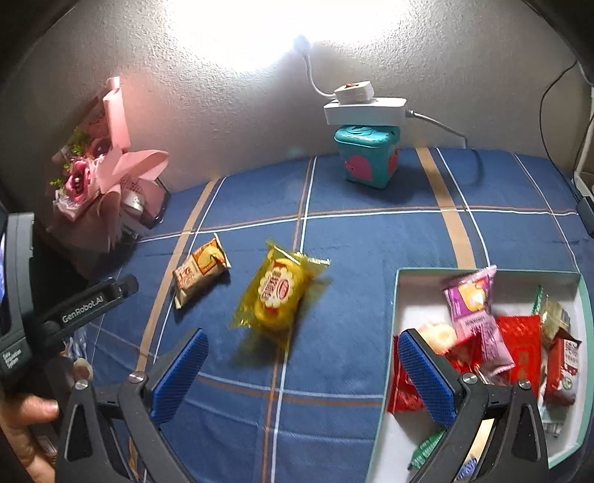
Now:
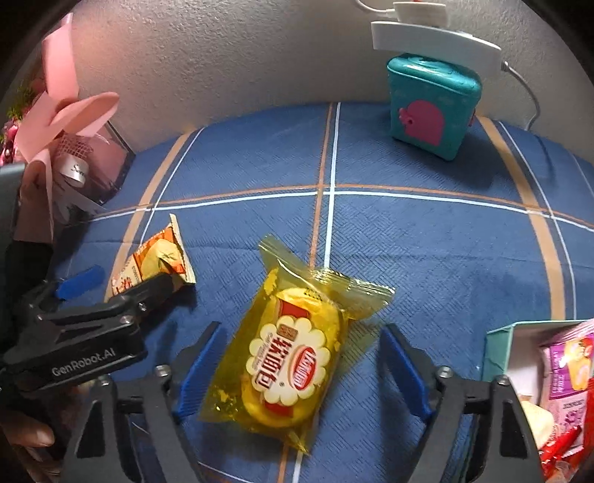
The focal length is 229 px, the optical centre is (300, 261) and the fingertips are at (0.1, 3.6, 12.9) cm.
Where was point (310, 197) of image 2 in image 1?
[294, 221]
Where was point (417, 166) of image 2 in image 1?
[358, 196]
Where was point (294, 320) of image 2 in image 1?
[279, 268]
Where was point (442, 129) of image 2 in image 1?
[371, 170]
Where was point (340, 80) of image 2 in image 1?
[315, 140]
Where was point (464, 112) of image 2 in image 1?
[380, 157]
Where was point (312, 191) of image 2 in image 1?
[295, 218]
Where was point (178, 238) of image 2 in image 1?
[219, 245]
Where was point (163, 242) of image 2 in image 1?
[212, 247]
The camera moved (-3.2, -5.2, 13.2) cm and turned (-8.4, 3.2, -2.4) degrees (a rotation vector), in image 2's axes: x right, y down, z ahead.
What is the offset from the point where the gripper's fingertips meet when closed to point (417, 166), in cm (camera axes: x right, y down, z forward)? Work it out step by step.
Same point in image 1: (358, 196)
Lens distortion: too large to triangulate
Depth ≈ 16.8 cm
Right of the camera ≈ 10.2 cm
Down from the camera ≈ -8.2 cm
Offset = (right, down, depth) - fingertips = (10.2, -8.2, 16.8) - (0.1, 3.6, 12.9) = (10.1, -11.8, 3.9) cm
If I closed now, would that point be between the fingertips? no
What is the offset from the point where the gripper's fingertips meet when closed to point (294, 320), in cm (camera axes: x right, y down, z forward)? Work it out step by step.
Same point in image 1: (279, 268)
Lens distortion: small
Corrected for the turn = (279, 268) rotated by (8.4, -3.2, 2.4) degrees = (266, 233)
Disparity in y = 233 - 320 = -87 px
Pixels from centre = 233 - 261 = -28 px
Depth = (focal length · move down - pixels from centre · move ahead) / disparity = (229 · (-5.2) - (-28) · 13.2) / (-87) = (-1190.8 - (-369.6)) / (-87) = -821.2 / (-87) = 9.4 cm
Right of the camera = (x - centre x) · depth / focal length = (294 - 300) · 9.4 / 229 = -0.2 cm
Down from the camera = (y - centre y) · depth / focal length = (320 - 261) · 9.4 / 229 = 2.4 cm
Offset = (right, down, depth) - fingertips = (-0.2, 2.4, 9.4) - (0.1, 3.6, 12.9) = (-0.3, -1.2, -3.5) cm
If I closed now, would that point be between the fingertips? no
